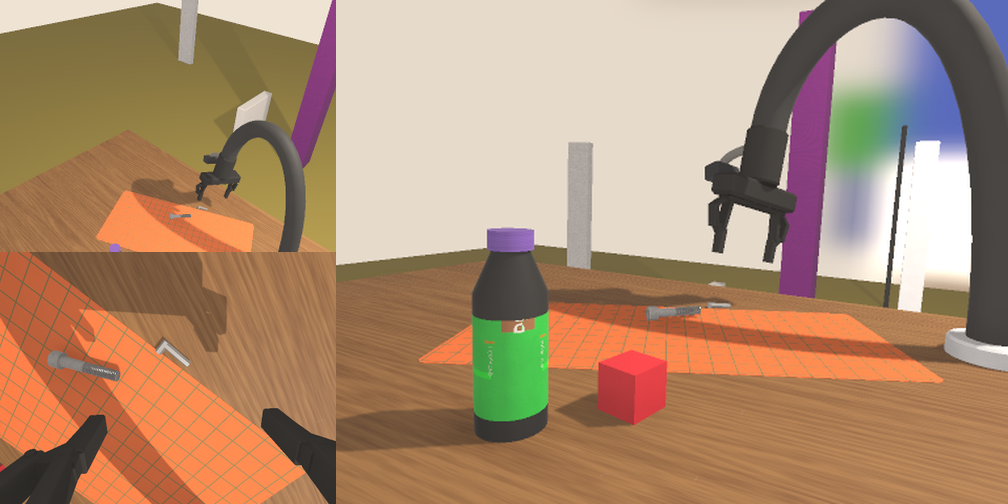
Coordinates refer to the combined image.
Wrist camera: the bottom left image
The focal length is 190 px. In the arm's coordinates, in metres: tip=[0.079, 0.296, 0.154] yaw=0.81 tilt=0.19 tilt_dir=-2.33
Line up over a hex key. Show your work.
Hex key: pixel (173, 353)
Going straight down, the gripper lands at: (191, 382)
Gap right in the image ≈ -0.018 m
Gap up in the image ≈ 0.032 m
Image right, in the arm's axes = (cos(yaw), sin(yaw)) = (cos(0.81), sin(0.81)) = (0.689, 0.724)
Image up, in the arm's axes = (-sin(yaw), cos(yaw)) = (-0.724, 0.689)
Move = gap right × image right + gap up × image up = -0.018 × (0.689, 0.724) + 0.032 × (-0.724, 0.689) = (-0.036, 0.009) m
Target = tip + move = (0.079, 0.296) + (-0.036, 0.009) = (0.043, 0.305) m
Distance to move = √((-0.036)² + 0.009²) = 0.037 m
Lined up before the move (within 0.02 m)? 0.037 ≥ 0.02, so no
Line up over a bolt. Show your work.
Bolt: pixel (94, 369)
Going straight down, the gripper lands at: (191, 382)
Gap right in the image ≈ -0.099 m
Gap up in the image ≈ 0.016 m
Image right, in the arm's axes = (cos(yaw), sin(yaw)) = (cos(0.81), sin(0.81)) = (0.689, 0.724)
Image up, in the arm's axes = (-sin(yaw), cos(yaw)) = (-0.724, 0.689)
Move = gap right × image right + gap up × image up = -0.099 × (0.689, 0.724) + 0.016 × (-0.724, 0.689) = (-0.080, -0.061) m
Target = tip + move = (0.079, 0.296) + (-0.080, -0.061) = (-0.001, 0.235) m
Distance to move = √((-0.080)² + (-0.061)²) = 0.101 m
Lined up before the move (within 0.02 m)? 0.101 ≥ 0.02, so no
